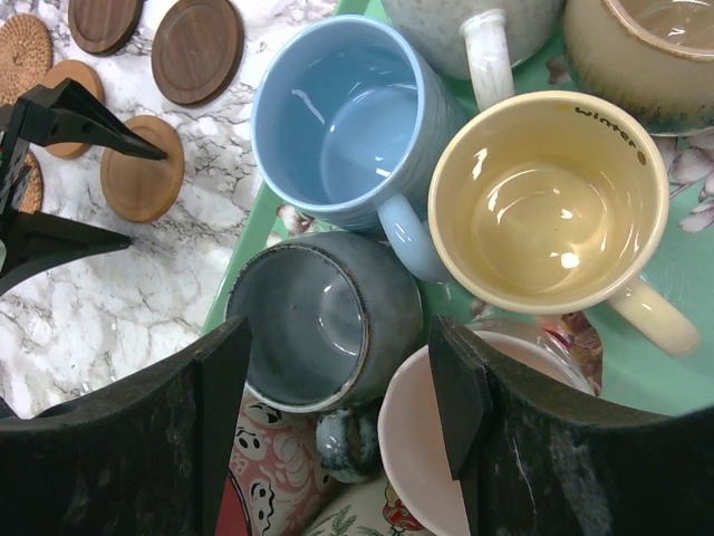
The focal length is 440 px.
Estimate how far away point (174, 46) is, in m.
0.35
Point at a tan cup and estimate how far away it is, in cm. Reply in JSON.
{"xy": [549, 194], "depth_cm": 23.7}
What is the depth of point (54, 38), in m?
0.42
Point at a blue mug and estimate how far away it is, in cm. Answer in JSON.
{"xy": [355, 122], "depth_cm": 28.0}
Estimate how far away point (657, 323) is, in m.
0.15
